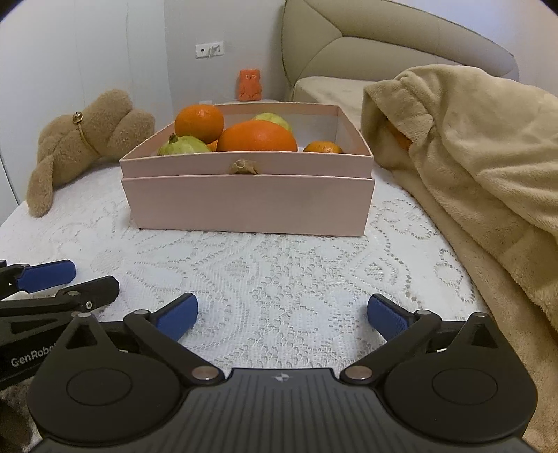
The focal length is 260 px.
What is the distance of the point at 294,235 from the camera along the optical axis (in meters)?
0.203

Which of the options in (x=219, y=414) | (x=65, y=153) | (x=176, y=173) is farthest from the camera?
(x=65, y=153)

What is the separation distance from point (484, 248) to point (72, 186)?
500 mm

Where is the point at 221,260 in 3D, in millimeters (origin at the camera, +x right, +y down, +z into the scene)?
(-43, 18, 182)

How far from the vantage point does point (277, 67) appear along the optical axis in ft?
4.335

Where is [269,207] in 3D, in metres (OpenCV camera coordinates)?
(-0.009, -0.020, 0.188)

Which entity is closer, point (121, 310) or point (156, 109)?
point (121, 310)

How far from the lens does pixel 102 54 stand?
25.04 inches

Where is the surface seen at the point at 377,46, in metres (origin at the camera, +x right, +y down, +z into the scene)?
(0.524, -1.040, 1.088)

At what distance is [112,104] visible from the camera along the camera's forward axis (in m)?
0.275

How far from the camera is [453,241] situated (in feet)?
0.617

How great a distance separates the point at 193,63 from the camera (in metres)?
1.267

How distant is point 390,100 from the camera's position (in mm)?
252

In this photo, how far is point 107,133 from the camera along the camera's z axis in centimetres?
29.1

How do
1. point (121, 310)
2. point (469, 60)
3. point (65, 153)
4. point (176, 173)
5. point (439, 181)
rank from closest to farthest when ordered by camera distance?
point (121, 310) < point (176, 173) < point (439, 181) < point (65, 153) < point (469, 60)

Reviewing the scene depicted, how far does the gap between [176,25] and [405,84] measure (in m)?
1.586

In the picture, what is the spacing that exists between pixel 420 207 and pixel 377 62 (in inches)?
52.17

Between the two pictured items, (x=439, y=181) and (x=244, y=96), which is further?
(x=244, y=96)

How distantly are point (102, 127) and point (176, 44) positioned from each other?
139.5 cm

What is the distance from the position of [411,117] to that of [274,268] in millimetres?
214

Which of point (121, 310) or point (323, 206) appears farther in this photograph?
point (323, 206)

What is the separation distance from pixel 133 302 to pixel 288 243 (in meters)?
0.121

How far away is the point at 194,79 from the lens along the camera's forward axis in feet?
4.374
